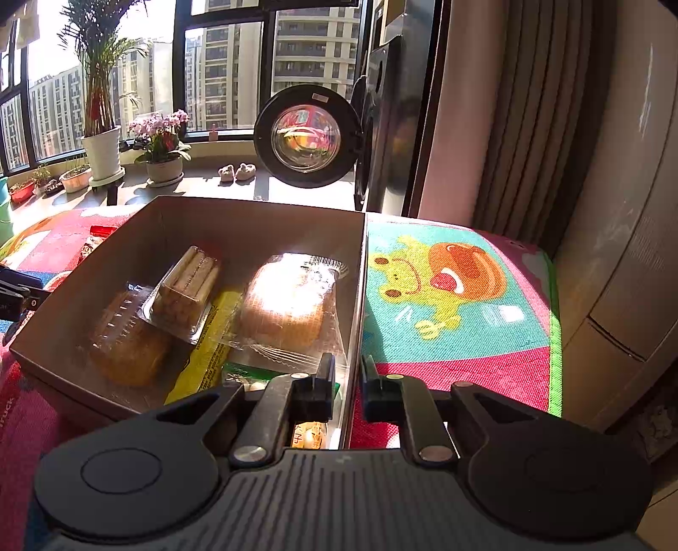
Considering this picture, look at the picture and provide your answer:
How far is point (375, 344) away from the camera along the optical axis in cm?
23.0

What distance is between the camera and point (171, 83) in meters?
1.75

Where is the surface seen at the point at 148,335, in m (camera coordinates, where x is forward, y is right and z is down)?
(0.167, -0.121, 0.030)

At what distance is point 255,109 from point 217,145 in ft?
1.24

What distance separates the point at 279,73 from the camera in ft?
6.05

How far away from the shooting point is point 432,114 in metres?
0.45

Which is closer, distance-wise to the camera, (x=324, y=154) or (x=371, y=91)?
(x=371, y=91)

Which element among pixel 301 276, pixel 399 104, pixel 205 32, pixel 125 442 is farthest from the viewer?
pixel 205 32

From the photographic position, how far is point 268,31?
1576mm

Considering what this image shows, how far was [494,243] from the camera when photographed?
0.35 meters

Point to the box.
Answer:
(254, 229)

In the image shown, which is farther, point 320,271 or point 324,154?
point 324,154

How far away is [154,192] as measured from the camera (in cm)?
172.4

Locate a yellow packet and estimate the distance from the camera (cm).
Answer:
(208, 352), 17.8 cm

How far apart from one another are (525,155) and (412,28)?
398 millimetres

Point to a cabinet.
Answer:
[615,254]

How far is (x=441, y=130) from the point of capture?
43.5 cm

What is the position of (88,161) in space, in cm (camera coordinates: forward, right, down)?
(163.2, -189.3, -92.7)

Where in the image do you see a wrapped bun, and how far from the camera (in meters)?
[284, 310], 0.193 meters

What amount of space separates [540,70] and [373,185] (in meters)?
0.63

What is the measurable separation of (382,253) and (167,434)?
0.28 metres
